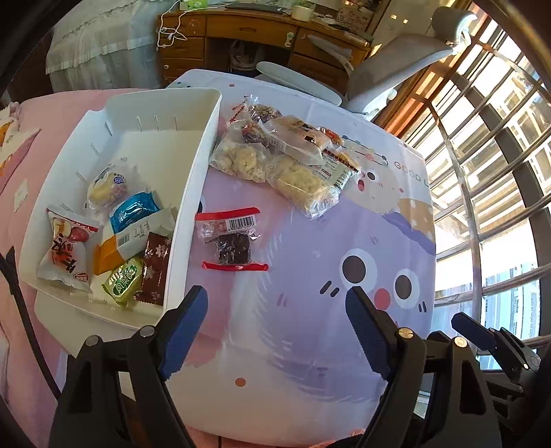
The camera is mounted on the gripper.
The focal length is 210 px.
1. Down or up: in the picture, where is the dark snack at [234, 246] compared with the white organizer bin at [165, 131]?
down
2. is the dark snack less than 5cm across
yes
